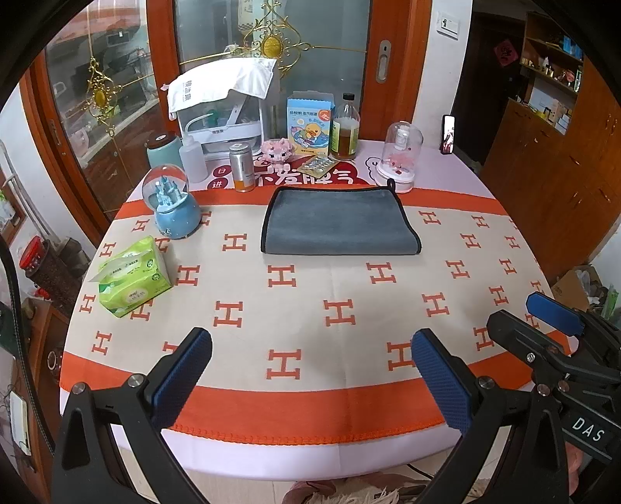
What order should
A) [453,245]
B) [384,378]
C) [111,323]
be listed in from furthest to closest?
[453,245] > [111,323] > [384,378]

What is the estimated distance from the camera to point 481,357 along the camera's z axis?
30.6cm

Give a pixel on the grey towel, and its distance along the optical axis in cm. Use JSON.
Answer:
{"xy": [339, 221], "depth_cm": 46.6}

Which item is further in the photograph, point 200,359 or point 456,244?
point 456,244

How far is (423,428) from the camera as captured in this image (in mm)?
248

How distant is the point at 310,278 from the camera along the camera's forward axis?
0.40m

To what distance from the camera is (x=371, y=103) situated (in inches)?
25.98

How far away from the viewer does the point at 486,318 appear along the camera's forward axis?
34.9 centimetres

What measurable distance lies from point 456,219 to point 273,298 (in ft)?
1.56

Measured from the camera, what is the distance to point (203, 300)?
0.36 m

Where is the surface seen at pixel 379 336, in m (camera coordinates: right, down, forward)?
(0.106, 0.112, 0.338)

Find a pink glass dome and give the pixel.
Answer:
[399, 154]

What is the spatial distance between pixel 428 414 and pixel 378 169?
1.759 feet

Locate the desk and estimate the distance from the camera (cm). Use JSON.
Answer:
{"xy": [349, 322], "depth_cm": 35.2}

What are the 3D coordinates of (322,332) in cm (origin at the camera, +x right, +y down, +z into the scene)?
(2.0, 10.3, 34.2)

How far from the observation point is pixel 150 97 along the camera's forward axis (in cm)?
136.8

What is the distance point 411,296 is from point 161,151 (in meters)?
0.66

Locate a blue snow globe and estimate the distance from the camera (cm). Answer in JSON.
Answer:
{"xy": [174, 205], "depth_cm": 39.7}

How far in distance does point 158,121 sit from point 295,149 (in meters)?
1.70

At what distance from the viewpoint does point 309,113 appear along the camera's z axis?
551 millimetres

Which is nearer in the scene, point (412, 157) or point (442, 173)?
point (412, 157)
